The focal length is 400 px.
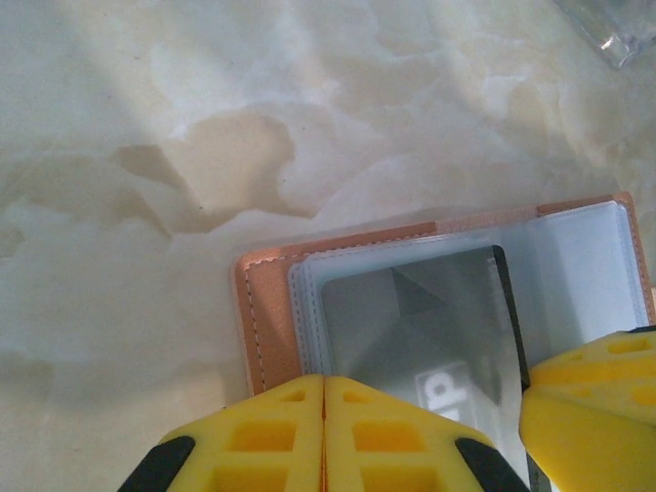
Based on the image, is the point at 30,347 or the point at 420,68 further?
the point at 420,68

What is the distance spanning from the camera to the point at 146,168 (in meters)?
0.086

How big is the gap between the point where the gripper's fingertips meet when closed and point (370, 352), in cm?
1.5

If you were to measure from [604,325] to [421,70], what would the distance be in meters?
0.108

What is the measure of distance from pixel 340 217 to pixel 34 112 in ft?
0.228

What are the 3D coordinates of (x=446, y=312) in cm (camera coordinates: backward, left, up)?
(-10.5, -3.3, -1.6)

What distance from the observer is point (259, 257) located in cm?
9.5

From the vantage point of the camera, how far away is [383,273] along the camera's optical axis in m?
0.101

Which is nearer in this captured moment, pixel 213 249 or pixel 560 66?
pixel 213 249

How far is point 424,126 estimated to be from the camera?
0.118 meters

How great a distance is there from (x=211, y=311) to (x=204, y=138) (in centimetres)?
3.9

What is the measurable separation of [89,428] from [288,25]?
0.335 ft

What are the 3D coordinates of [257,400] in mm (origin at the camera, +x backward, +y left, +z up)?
(-77, 12, -29)

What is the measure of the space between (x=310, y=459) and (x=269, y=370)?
37 mm

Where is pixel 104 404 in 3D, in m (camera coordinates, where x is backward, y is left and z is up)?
(-0.081, 0.044, -0.031)

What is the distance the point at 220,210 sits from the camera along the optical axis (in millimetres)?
92

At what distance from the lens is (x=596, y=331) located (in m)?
0.138

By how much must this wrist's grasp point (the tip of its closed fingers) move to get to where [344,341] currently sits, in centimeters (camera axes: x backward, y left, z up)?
(-0.2, -0.5, 1.2)

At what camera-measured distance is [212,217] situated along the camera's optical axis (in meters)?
0.092

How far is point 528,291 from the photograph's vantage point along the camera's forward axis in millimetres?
126

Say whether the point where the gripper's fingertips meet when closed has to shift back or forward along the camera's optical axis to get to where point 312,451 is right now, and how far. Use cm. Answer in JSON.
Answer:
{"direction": "back", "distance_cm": 3.4}

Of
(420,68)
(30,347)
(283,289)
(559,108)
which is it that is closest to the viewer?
(30,347)

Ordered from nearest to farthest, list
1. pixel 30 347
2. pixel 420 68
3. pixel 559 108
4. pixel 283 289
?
pixel 30 347
pixel 283 289
pixel 420 68
pixel 559 108

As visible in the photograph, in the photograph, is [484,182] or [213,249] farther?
[484,182]

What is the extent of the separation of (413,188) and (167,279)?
70mm

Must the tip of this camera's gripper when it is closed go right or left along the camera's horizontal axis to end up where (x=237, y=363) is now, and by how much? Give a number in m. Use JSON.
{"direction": "left", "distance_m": 0.020}

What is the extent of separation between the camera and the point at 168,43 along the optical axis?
0.088m
